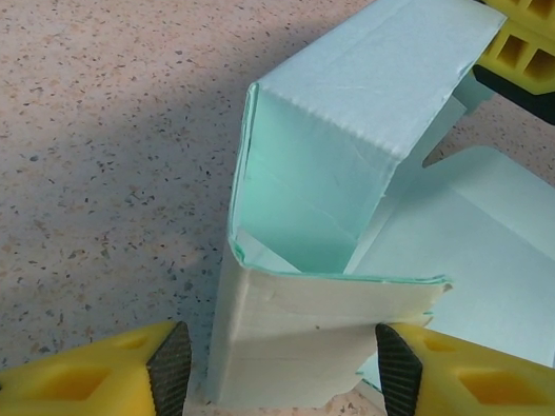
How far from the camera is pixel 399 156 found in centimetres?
8.6

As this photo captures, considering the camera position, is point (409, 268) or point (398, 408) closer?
point (398, 408)

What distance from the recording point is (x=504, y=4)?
139mm

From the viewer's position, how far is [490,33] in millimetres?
129

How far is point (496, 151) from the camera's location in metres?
0.29

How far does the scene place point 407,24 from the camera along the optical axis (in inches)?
4.89

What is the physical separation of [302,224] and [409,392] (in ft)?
0.15

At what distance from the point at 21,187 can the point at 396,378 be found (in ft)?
0.54

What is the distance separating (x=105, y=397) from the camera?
6.1 centimetres

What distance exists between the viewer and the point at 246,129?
0.327 ft

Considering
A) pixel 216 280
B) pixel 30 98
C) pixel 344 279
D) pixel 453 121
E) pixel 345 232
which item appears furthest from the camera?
pixel 453 121

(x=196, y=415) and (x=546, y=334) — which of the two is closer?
(x=196, y=415)

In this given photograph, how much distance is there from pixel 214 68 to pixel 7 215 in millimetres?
141

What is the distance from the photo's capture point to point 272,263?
117mm

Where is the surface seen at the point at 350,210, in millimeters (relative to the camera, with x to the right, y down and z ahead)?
(17, 0, 98)

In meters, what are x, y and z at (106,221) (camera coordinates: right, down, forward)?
(-0.072, 0.006, 0.174)

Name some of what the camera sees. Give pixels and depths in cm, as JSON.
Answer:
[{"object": "paper box", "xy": [342, 153], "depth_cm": 9.1}]

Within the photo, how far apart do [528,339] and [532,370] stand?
164 mm
